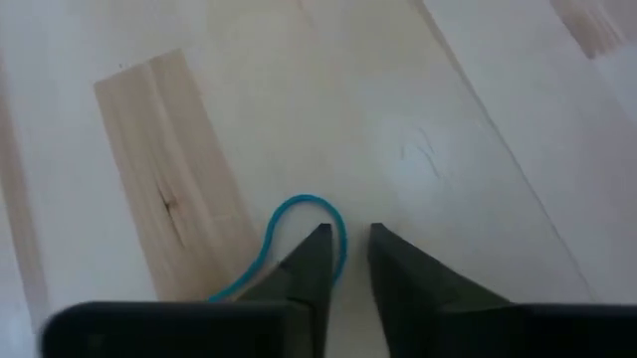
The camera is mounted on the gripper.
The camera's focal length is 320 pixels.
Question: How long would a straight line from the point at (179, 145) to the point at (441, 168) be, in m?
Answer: It comes to 0.084m.

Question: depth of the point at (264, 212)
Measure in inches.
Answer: Roughly 4.0in from the viewpoint.

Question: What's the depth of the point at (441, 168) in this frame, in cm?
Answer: Estimated at 10.2cm.

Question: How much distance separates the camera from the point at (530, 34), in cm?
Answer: The point at (530, 34) sits about 10.8cm away.

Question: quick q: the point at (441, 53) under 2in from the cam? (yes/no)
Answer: No.

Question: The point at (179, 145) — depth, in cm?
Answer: Approximately 10.4cm.

